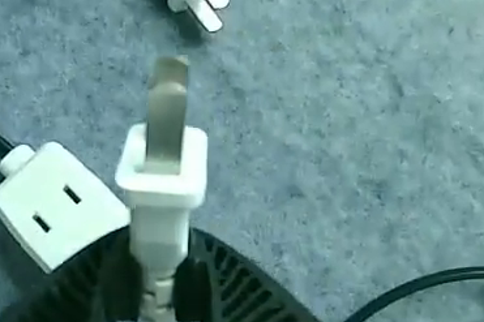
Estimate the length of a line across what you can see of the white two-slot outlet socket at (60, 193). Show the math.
Physical size ≈ 2.9 cm
Edges: (13, 237), (87, 169)
Size in the image = √((87 - 13)² + (237 - 169)²) = 100 px
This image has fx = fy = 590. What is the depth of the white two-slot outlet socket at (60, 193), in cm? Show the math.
Depth = focal length · physical size / size in the image = 590 · 2.9 / 100 = 17.1 cm
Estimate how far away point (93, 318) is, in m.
0.097
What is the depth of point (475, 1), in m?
0.219
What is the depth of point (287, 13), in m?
0.213
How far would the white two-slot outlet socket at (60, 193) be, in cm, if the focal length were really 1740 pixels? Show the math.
Depth = focal length · physical size / size in the image = 1740 · 2.9 / 100 = 50.5 cm
